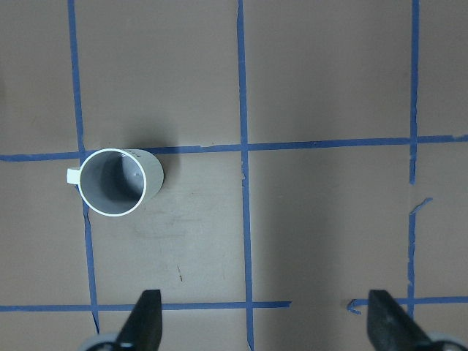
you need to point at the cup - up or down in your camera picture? Up
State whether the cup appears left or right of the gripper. Left
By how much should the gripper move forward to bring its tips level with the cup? 34 cm
